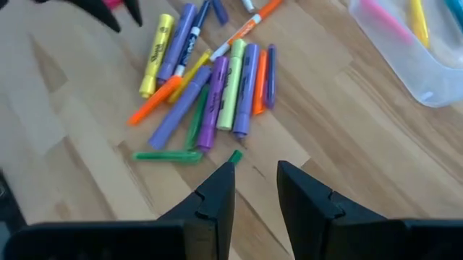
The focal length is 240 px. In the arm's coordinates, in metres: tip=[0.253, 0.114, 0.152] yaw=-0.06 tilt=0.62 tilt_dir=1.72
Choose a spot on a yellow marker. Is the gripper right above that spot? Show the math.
Yellow marker: pixel (166, 19)
Going straight down, the gripper lands at: (266, 182)
Offset right in the picture ≈ -0.127 m
Offset up in the picture ≈ 0.216 m
Picture right, in the arm's axes = (cos(yaw), sin(yaw)) = (cos(-0.06), sin(-0.06)) = (0.998, -0.060)
Picture up, in the arm's axes = (-sin(yaw), cos(yaw)) = (0.060, 0.998)
Move = offset right · picture right + offset up · picture up = -0.127 · (0.998, -0.060) + 0.216 · (0.060, 0.998) = (-0.114, 0.223) m
Target = tip + move = (0.253, 0.114) + (-0.114, 0.223) = (0.139, 0.337) m
Length of the move = √((-0.114)² + 0.223²) = 0.250 m
Lined up (within 0.02 m)? 0.250 ≥ 0.02, so no
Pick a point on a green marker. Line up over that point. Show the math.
Green marker: pixel (230, 90)
Going straight down, the gripper lands at: (266, 182)
Offset right in the picture ≈ -0.040 m
Offset up in the picture ≈ 0.108 m
Picture right, in the arm's axes = (cos(yaw), sin(yaw)) = (cos(-0.06), sin(-0.06)) = (0.998, -0.060)
Picture up, in the arm's axes = (-sin(yaw), cos(yaw)) = (0.060, 0.998)
Move = offset right · picture right + offset up · picture up = -0.040 · (0.998, -0.060) + 0.108 · (0.060, 0.998) = (-0.033, 0.110) m
Target = tip + move = (0.253, 0.114) + (-0.033, 0.110) = (0.220, 0.224) m
Length of the move = √((-0.033)² + 0.110²) = 0.115 m
Lined up before moving (within 0.02 m)? 0.115 ≥ 0.02, so no
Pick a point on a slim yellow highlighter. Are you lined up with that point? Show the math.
Slim yellow highlighter: pixel (418, 19)
Going straight down, the gripper lands at: (266, 182)
Offset right in the picture ≈ 0.194 m
Offset up in the picture ≈ 0.198 m
Picture right, in the arm's axes = (cos(yaw), sin(yaw)) = (cos(-0.06), sin(-0.06)) = (0.998, -0.060)
Picture up, in the arm's axes = (-sin(yaw), cos(yaw)) = (0.060, 0.998)
Move = offset right · picture right + offset up · picture up = 0.194 · (0.998, -0.060) + 0.198 · (0.060, 0.998) = (0.205, 0.186) m
Target = tip + move = (0.253, 0.114) + (0.205, 0.186) = (0.458, 0.300) m
Length of the move = √(0.205² + 0.186²) = 0.277 m
Lined up (within 0.02 m)? 0.277 ≥ 0.02, so no
